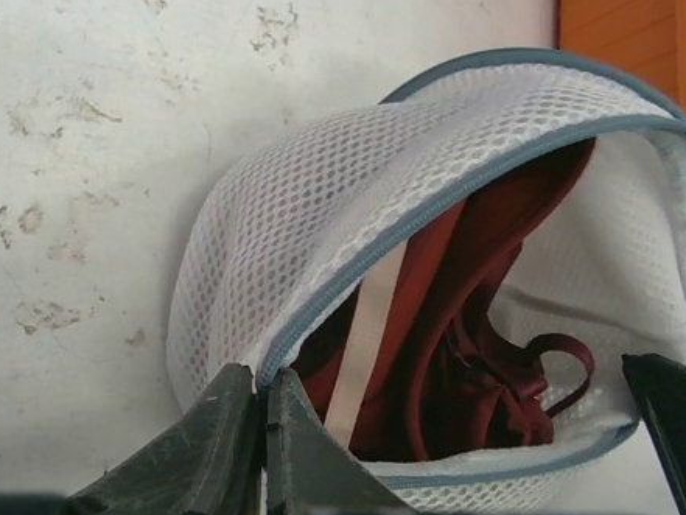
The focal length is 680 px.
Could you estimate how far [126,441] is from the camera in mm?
227

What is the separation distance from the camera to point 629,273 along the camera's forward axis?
0.795 feet

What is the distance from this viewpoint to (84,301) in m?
0.224

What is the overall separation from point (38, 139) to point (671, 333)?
23.0 centimetres

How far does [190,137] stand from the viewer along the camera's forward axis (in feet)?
0.881

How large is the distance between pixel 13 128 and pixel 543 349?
200 mm

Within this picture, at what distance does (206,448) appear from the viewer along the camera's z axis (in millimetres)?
92

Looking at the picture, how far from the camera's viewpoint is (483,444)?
220mm

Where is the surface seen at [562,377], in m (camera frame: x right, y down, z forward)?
(0.081, 0.045, 0.256)

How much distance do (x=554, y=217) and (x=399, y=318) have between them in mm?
85

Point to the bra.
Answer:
(453,343)

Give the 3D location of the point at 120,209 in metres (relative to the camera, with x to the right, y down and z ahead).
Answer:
(-0.081, -0.017, 0.240)

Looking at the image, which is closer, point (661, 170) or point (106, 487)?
point (106, 487)

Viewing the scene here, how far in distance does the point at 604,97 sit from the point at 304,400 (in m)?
0.119

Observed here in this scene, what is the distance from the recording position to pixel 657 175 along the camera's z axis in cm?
23.0

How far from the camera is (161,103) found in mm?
260

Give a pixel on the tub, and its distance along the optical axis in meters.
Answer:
(626, 17), 0.477 meters

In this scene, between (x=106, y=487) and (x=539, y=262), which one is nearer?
(x=106, y=487)

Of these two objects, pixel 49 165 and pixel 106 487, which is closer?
pixel 106 487
